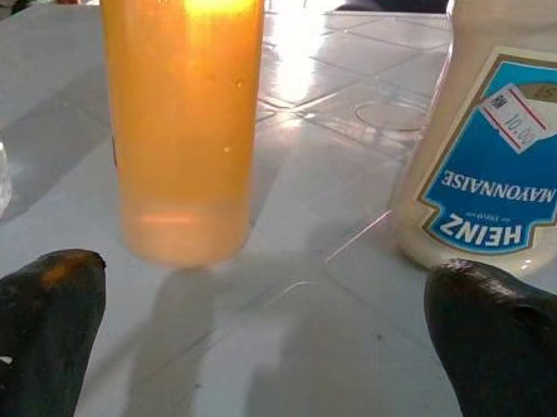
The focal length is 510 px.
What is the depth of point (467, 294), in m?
0.088
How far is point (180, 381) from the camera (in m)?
0.153
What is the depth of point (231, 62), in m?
0.156
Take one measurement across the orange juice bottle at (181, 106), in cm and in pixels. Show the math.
True size ~ 4.8 cm
Edges: (111, 106), (255, 106)
Apparent size = 255 - 111 = 144 px
